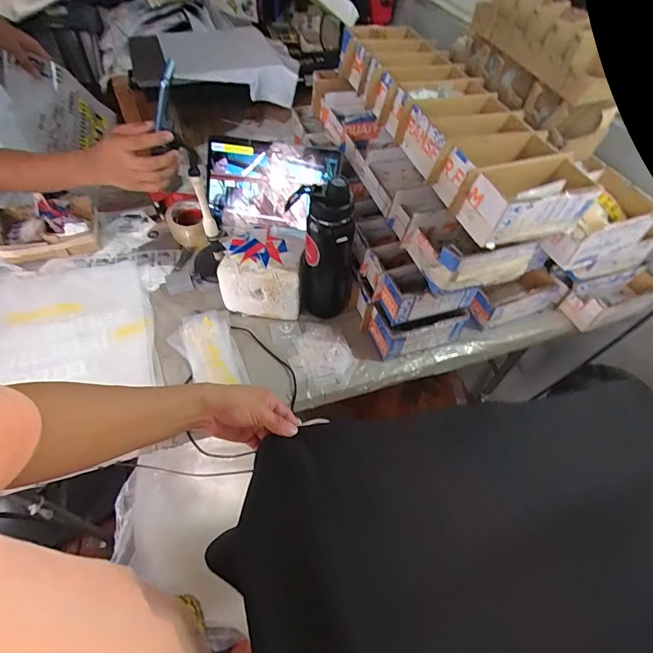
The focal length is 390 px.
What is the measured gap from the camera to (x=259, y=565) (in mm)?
463

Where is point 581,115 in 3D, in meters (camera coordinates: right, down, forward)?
(0.457, -0.379, 0.704)

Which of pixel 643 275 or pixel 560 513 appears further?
pixel 643 275

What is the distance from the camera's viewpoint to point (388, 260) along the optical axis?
2.345 feet

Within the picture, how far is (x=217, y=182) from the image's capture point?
0.788 m

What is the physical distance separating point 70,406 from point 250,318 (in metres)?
0.426

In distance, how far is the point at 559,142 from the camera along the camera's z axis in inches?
26.17

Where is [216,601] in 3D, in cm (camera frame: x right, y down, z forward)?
(-23.9, 59.7, 85.2)

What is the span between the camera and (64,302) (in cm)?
80.2

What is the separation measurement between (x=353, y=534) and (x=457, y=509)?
0.411 feet

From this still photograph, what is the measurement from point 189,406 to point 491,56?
870mm

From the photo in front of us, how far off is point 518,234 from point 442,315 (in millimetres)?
194

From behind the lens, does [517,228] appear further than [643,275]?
No

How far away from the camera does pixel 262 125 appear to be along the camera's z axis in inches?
54.99

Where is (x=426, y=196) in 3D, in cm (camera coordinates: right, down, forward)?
(16.7, -21.6, 65.3)

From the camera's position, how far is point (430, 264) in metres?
0.592

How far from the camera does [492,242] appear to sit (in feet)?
1.811

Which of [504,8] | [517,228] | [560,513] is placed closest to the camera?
[560,513]

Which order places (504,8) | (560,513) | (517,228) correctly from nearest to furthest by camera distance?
(560,513) → (517,228) → (504,8)

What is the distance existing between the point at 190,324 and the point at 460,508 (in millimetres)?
568

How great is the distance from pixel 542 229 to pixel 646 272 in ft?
1.431

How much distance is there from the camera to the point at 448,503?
459 mm
